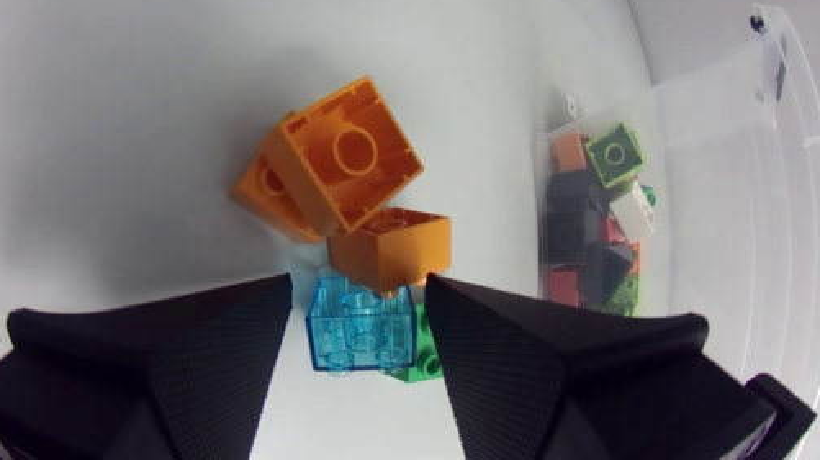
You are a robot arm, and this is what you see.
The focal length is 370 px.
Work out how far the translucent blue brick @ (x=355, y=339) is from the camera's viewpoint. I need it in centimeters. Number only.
11.4
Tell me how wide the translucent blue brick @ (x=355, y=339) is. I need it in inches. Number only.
1.4
